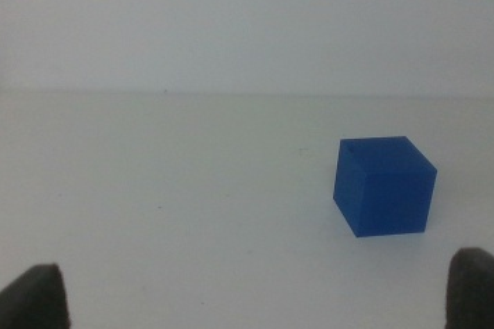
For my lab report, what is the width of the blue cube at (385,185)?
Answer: Close to 7.5cm.
